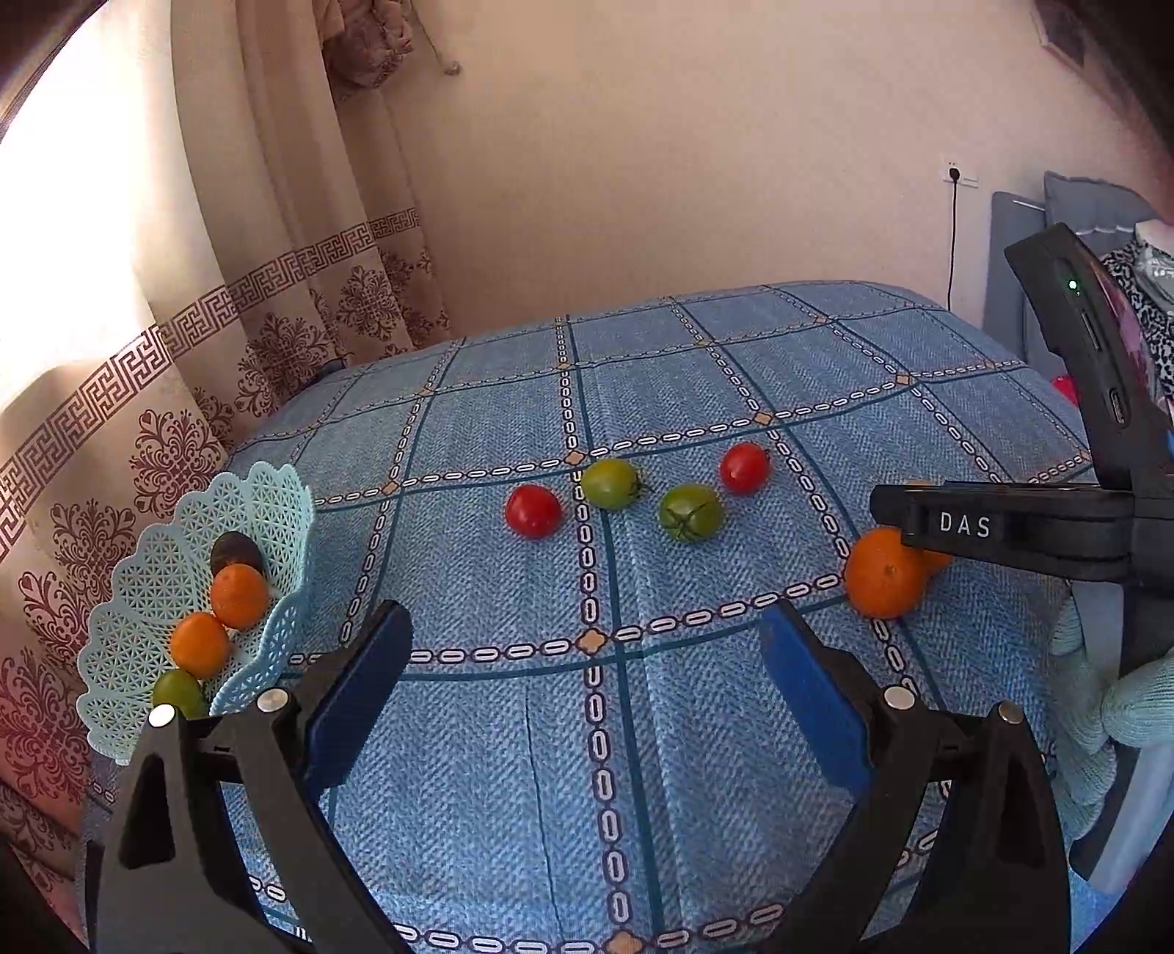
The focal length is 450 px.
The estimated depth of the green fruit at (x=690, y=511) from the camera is 20.6 centimeters.
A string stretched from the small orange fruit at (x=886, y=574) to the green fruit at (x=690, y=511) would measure 9.5 centimeters.
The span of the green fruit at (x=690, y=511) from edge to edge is 3.2 centimeters.
